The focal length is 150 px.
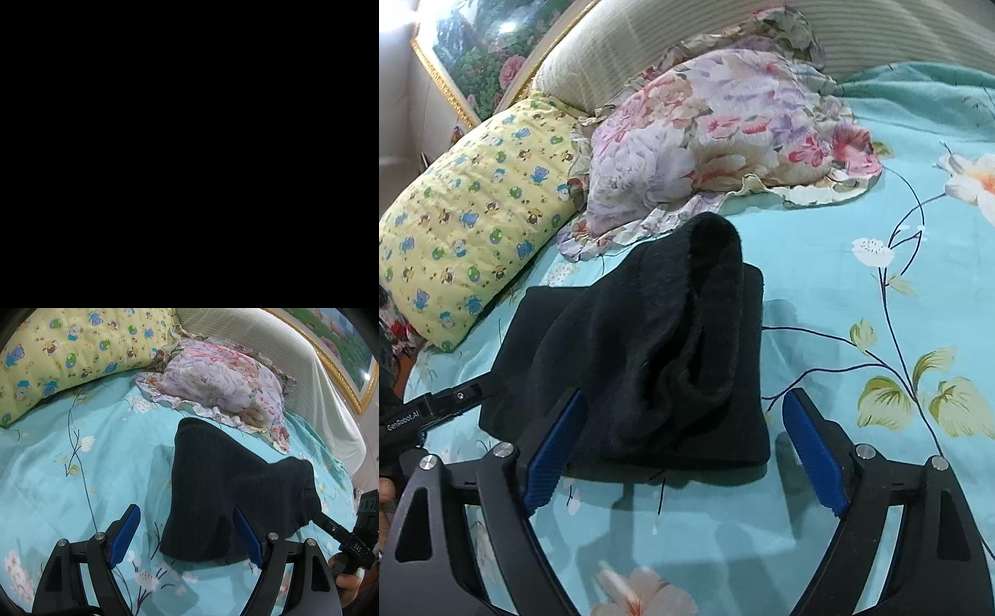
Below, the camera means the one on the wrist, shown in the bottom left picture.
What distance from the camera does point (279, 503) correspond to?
0.473 feet

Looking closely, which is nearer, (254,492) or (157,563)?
(157,563)

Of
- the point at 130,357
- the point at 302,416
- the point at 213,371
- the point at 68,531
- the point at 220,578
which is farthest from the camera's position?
the point at 302,416

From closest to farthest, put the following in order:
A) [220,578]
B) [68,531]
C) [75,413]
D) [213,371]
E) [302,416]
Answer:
[68,531] < [220,578] < [75,413] < [213,371] < [302,416]

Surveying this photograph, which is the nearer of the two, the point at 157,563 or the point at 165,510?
the point at 157,563

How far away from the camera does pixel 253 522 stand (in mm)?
85

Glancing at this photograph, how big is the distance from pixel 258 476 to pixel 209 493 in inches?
3.01

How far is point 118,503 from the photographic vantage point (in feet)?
0.481

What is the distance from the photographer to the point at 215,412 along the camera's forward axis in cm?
31.9

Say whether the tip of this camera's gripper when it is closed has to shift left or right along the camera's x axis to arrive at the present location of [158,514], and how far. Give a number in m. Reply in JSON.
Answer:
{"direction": "left", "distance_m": 0.031}

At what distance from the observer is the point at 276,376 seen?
33.3cm

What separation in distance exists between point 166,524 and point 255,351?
50.7 centimetres

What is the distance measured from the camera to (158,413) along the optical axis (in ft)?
0.859

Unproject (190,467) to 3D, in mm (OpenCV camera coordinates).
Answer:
(4, 0, 135)

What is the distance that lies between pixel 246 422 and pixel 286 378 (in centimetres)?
25.8

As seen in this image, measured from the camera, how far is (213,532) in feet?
0.363

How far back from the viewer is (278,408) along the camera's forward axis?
1.128 ft

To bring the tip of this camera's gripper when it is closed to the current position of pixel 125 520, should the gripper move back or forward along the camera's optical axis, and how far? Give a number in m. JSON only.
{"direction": "back", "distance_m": 0.043}

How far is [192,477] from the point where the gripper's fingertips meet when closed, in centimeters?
2.7

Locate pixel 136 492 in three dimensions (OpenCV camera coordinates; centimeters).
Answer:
(-5.9, 2.9, 16.3)

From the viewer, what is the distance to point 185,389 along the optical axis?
30.5cm

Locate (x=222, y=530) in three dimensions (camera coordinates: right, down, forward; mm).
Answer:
(31, 54, 114)

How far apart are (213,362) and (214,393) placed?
0.095 m

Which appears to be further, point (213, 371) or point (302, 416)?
point (302, 416)

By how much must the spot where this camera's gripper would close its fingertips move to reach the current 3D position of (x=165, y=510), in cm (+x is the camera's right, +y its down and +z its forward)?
(-2.4, 1.6, 3.4)

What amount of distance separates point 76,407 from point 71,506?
179mm

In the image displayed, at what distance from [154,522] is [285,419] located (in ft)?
1.747
